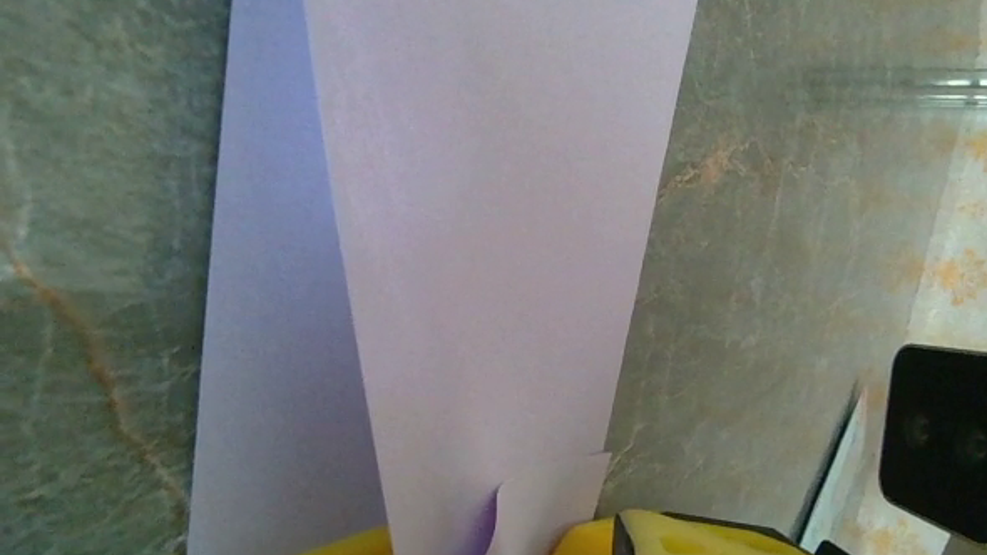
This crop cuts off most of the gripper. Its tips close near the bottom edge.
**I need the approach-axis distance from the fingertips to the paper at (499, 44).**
39 mm

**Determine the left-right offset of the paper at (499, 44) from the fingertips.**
Left 6 mm

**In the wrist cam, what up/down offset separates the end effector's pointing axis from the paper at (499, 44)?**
Up 64 mm

